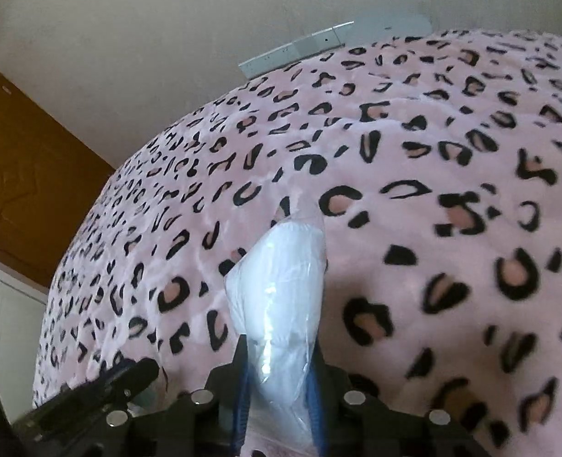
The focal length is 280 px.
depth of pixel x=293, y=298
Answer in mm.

99 mm

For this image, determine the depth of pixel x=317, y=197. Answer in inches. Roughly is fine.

9 in

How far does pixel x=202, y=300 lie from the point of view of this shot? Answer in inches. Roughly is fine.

10 in

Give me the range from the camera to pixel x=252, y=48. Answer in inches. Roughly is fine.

39 in

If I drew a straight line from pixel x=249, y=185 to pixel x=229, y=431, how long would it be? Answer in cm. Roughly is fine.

25 cm

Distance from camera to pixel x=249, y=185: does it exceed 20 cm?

Yes

